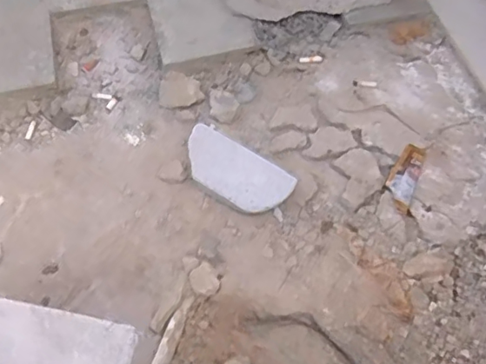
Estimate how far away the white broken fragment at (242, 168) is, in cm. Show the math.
Edges: (189, 136), (289, 195)
Physical size ~ 15.7 cm
Size in the image = sqrt((289 - 189)**2 + (195 - 136)**2) = 116 px
Focal length ~ 550 px
Distance = focal length * physical size / size in the image = 550 * 15.7 / 116 = 74.4 cm
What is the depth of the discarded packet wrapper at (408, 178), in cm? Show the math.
Edges: (419, 147), (398, 209)
Physical size ~ 9.0 cm
Size in the image = sqrt((419 - 398)**2 + (209 - 147)**2) = 65 px
Distance = focal length * physical size / size in the image = 550 * 9.0 / 65 = 76.2 cm
